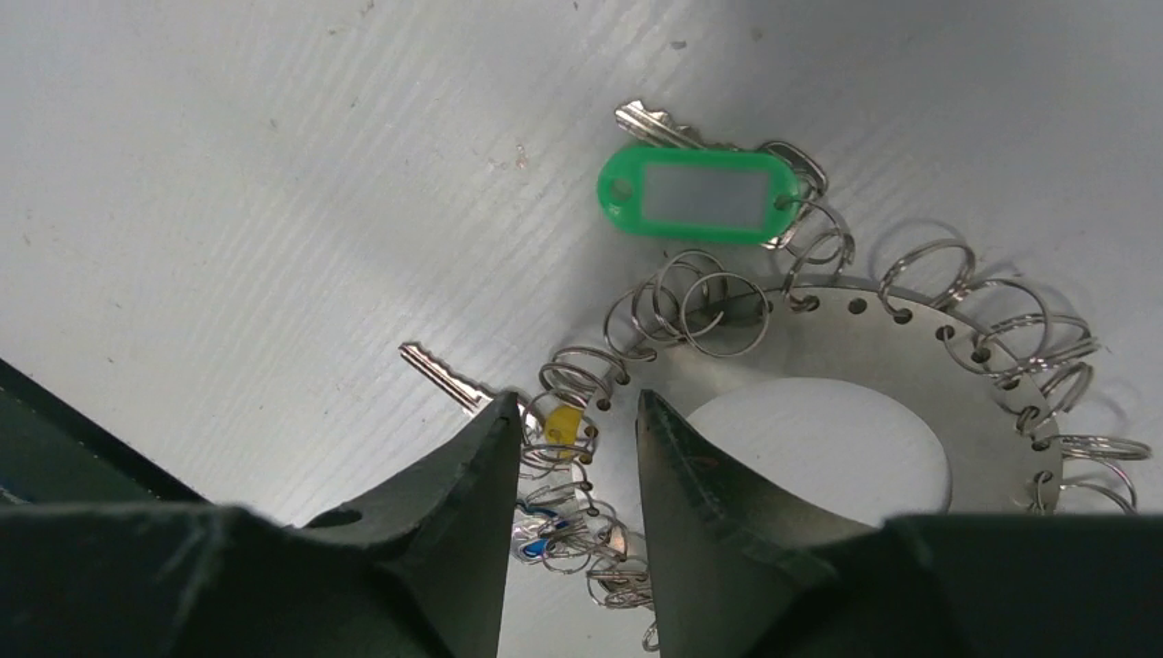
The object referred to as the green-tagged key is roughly 5cm long.
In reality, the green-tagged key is 2cm wide.
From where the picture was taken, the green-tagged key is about 15cm away.
